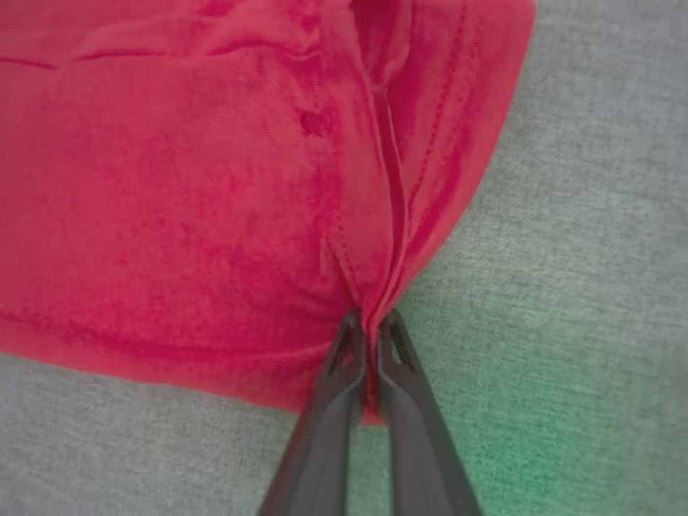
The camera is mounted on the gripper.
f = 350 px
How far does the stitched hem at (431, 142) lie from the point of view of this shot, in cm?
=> 9.4 cm
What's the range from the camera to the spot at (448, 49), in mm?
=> 93 mm
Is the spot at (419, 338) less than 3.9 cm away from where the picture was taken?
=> no
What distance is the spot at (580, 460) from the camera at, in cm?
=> 9.0 cm
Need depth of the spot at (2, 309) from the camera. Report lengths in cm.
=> 11.0 cm
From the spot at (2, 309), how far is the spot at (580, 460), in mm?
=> 174 mm
